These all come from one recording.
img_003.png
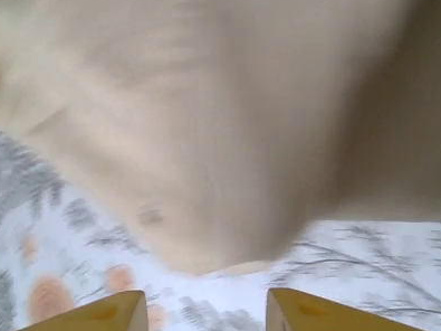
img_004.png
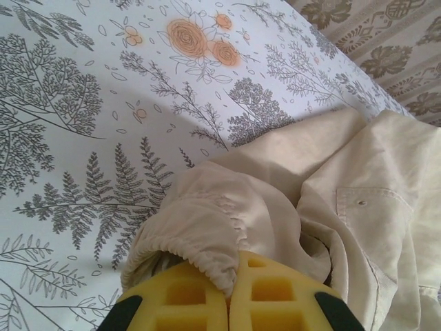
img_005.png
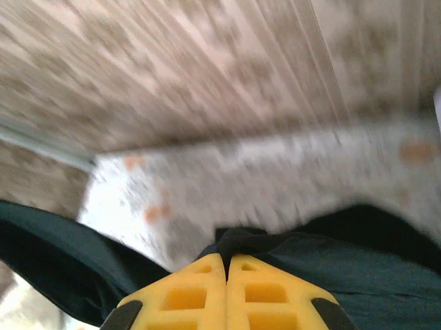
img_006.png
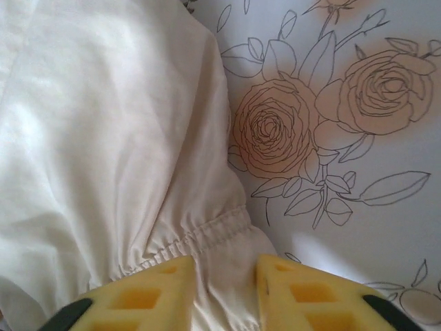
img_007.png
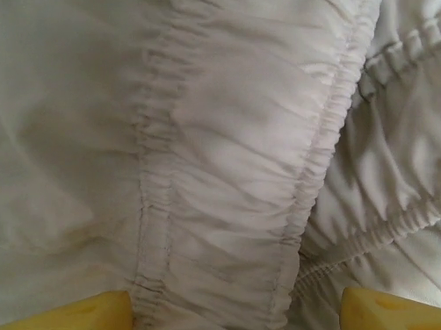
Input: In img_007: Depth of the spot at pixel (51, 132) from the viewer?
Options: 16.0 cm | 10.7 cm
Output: 10.7 cm
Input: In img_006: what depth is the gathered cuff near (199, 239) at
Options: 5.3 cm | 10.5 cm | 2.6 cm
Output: 10.5 cm
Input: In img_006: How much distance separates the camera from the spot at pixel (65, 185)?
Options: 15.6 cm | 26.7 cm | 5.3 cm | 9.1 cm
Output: 15.6 cm
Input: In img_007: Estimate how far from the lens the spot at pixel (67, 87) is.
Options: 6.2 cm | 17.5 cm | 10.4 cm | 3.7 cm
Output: 10.4 cm
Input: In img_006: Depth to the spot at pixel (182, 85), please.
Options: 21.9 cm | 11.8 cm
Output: 11.8 cm
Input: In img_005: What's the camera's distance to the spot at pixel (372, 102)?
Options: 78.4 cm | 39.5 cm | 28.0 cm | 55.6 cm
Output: 39.5 cm
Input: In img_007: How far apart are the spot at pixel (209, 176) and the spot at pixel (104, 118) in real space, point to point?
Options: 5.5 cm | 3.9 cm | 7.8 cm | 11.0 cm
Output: 3.9 cm
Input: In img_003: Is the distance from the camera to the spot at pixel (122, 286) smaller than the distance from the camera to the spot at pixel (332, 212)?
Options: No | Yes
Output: No
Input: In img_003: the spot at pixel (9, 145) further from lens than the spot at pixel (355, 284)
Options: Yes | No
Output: Yes
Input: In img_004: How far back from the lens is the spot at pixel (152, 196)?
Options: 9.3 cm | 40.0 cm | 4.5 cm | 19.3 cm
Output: 19.3 cm
